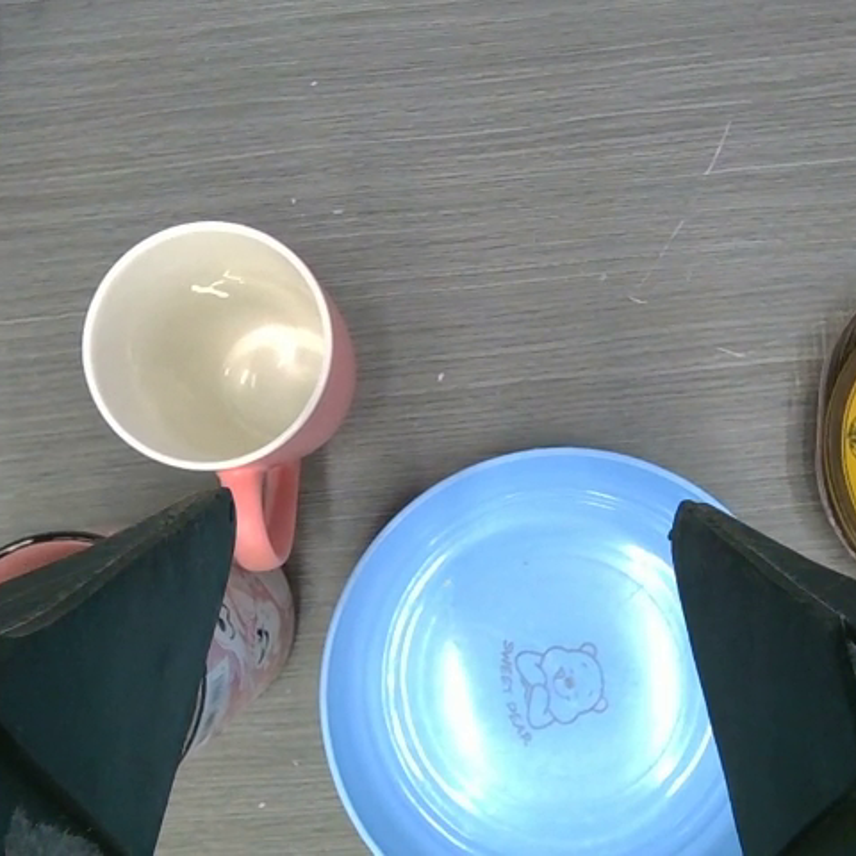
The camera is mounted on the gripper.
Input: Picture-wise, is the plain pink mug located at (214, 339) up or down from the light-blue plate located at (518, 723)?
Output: up
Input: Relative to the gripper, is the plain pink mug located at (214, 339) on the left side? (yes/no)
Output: yes
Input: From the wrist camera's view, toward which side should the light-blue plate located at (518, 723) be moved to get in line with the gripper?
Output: left
